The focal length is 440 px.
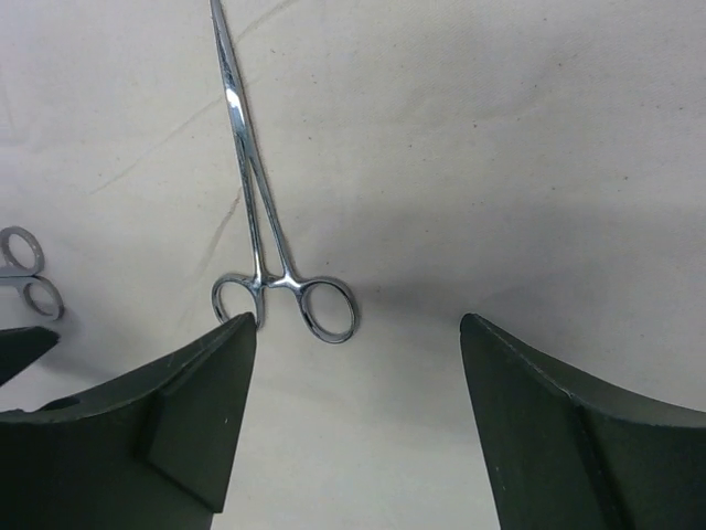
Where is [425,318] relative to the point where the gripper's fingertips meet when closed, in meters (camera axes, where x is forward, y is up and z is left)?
(0.007, 0.001, -0.024)

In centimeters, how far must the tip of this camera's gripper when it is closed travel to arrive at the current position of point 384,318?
1.7

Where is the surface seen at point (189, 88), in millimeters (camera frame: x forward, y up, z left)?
(156, 66, 63)

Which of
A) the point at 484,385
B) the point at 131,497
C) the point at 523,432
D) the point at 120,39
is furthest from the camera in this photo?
the point at 120,39

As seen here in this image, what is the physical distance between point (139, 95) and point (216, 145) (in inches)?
1.49

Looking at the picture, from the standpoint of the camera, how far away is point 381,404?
0.18 meters

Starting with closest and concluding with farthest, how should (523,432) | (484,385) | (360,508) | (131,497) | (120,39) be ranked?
(131,497) < (523,432) < (484,385) < (120,39) < (360,508)

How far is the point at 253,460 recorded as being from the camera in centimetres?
22.5

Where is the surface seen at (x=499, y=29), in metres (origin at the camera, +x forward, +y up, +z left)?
(0.115, 0.065, -0.037)

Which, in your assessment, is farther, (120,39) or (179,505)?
(120,39)

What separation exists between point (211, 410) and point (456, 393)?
0.308ft

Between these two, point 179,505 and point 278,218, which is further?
point 278,218

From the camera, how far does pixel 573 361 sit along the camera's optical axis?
0.14m

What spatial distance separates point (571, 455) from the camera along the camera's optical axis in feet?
0.24

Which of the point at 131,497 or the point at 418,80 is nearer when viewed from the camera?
the point at 131,497

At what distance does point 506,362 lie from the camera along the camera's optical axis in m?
0.10

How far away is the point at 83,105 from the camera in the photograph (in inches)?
6.97

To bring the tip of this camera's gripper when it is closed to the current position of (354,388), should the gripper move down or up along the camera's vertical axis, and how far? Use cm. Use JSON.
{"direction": "down", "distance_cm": 3.0}

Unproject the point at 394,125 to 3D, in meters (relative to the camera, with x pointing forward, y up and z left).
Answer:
(0.135, 0.046, -0.010)

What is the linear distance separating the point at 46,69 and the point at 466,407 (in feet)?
0.71

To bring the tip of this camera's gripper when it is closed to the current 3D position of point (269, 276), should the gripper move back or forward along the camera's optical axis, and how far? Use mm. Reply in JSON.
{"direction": "forward", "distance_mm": 26}

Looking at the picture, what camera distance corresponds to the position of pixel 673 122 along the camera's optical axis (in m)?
0.11

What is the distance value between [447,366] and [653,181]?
0.288 ft

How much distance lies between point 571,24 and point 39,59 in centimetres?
19.9

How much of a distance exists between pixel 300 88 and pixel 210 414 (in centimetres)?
10.3

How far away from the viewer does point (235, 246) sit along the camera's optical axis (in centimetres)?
17.6

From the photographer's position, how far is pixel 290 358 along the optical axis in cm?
18.8
